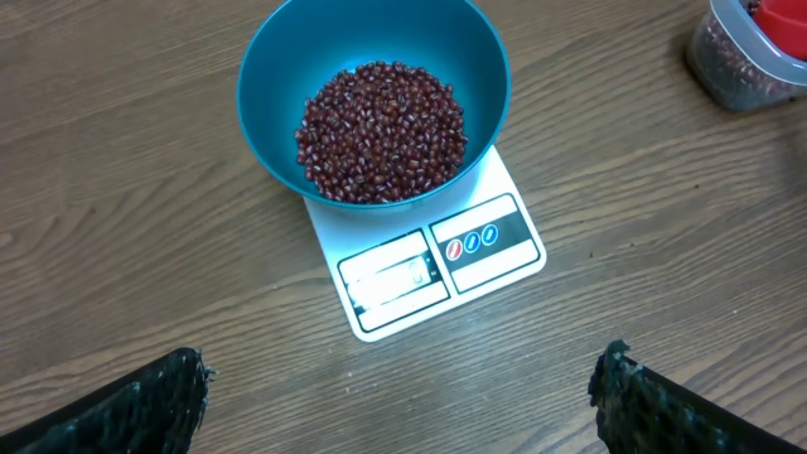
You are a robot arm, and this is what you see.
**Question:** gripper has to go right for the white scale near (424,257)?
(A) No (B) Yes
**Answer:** B

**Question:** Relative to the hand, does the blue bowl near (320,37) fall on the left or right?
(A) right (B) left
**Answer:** B

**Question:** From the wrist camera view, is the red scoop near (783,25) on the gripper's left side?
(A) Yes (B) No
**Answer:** B

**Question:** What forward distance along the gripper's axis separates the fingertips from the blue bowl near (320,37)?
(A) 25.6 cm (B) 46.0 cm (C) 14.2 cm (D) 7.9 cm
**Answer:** A

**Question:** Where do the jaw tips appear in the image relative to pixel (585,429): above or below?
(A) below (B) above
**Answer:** B

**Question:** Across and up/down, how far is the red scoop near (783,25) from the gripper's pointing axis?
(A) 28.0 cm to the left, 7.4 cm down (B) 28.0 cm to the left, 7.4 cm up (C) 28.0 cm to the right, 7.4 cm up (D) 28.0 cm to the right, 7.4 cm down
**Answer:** C

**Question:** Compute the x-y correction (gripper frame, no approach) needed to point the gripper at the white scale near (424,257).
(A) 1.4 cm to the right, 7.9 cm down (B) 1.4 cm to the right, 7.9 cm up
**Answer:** A

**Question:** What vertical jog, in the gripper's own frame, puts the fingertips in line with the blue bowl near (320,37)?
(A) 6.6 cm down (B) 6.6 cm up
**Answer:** B

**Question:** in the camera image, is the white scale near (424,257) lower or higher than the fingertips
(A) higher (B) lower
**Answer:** A

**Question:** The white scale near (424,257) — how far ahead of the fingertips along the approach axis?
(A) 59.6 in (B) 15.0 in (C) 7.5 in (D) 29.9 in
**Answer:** C

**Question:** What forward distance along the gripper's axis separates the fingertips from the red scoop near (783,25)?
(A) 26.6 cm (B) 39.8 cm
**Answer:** A

